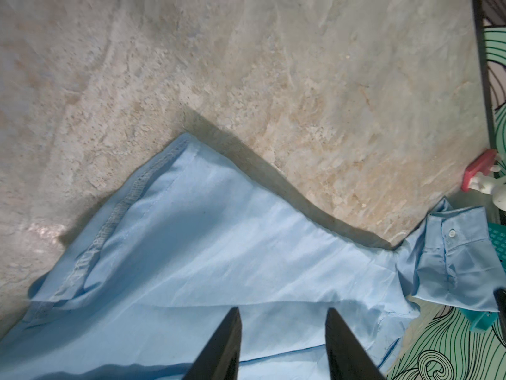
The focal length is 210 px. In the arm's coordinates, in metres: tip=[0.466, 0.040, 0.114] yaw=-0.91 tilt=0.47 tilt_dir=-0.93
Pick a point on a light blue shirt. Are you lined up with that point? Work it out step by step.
Light blue shirt: at (195, 244)
Going straight down, the gripper lands at: (229, 219)
Error right in the image ≈ -0.026 m
Error up in the image ≈ -0.009 m
Image right, in the arm's axes = (cos(yaw), sin(yaw)) = (cos(-0.91), sin(-0.91)) = (0.614, -0.790)
Image up, in the arm's axes = (-sin(yaw), cos(yaw)) = (0.790, 0.614)
Move = error right · image right + error up · image up = -0.026 · (0.614, -0.790) + (-0.009) · (0.790, 0.614) = (-0.023, 0.015) m
Target = tip + move = (0.466, 0.040) + (-0.023, 0.015) = (0.443, 0.055) m
Length of the move = √((-0.023)² + 0.015²) = 0.027 m
Lined up (within 0.02 m)? 0.027 ≥ 0.02, so no
